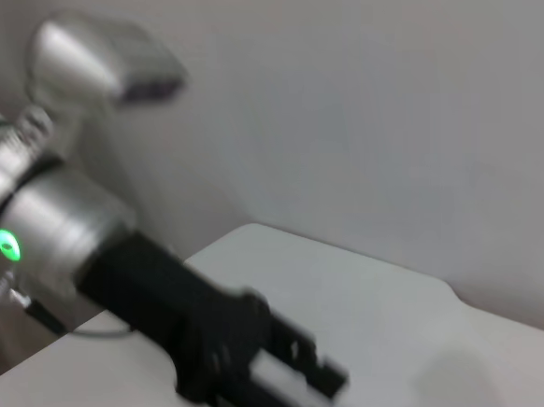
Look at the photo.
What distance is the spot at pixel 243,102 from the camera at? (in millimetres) The spot at pixel 243,102 sits about 729 mm away.
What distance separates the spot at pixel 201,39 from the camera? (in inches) Looks like 28.8 in.
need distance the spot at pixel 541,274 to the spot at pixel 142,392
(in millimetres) I get 404 mm.
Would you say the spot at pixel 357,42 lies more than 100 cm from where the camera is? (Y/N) N
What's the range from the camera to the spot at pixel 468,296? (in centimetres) 58.6 cm or so.
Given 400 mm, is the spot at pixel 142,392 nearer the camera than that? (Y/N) N
